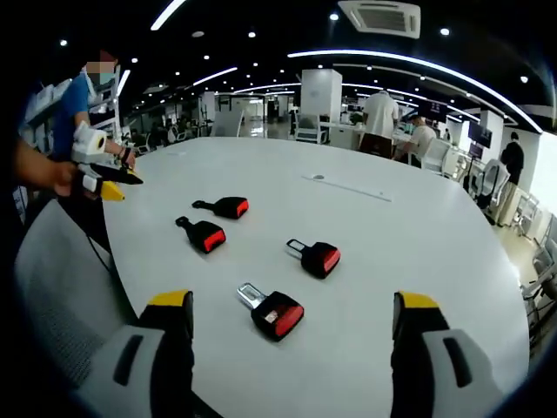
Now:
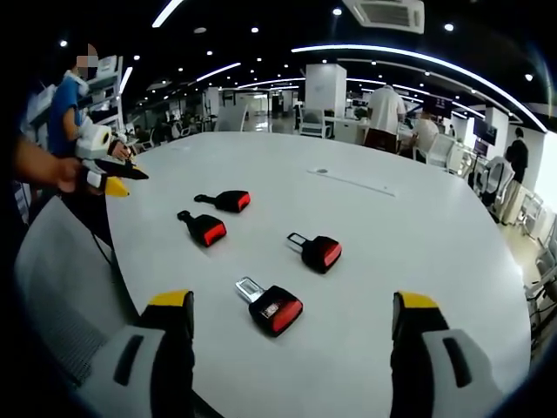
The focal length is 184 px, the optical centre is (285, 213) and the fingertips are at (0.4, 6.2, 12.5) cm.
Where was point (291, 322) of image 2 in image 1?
[293, 327]
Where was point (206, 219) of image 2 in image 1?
[205, 226]
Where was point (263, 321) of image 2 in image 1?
[265, 326]
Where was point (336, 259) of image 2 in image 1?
[335, 264]
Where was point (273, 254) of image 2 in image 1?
[272, 260]
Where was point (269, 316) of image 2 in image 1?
[271, 321]
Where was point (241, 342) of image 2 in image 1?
[243, 347]
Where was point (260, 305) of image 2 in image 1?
[262, 310]
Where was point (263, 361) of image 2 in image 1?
[265, 366]
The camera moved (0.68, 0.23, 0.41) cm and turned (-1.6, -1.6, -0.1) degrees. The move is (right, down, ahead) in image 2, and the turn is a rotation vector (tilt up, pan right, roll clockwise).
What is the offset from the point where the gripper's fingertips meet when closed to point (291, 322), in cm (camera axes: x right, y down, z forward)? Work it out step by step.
In image 1: (293, 327)
Lens distortion: too large to triangulate
Depth ≈ 18.5 cm
Right of the camera ≈ 0.8 cm
Down from the camera ≈ 12.6 cm
Offset = (right, down, depth) - fingertips = (0.8, 12.6, 18.5) - (0.4, 6.2, 12.5) = (0.4, 6.4, 6.0) cm
Would the fingertips close on that exact spot? no
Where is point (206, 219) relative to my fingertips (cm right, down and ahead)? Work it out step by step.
In image 1: (205, 226)
Lens distortion: small
Corrected for the turn = (205, 226) rotated by (1.6, 1.6, 0.1) degrees = (211, 221)
Shift in x = 211 - 206 = 5 px, too small to triangulate
Depth ≈ 31.4 cm
Right of the camera ≈ -14.3 cm
Down from the camera ≈ 1.2 cm
Offset = (right, down, depth) - fingertips = (-14.3, 1.2, 31.4) - (0.4, 6.2, 12.5) = (-14.7, -5.0, 18.9) cm
Would the fingertips close on that exact spot? no
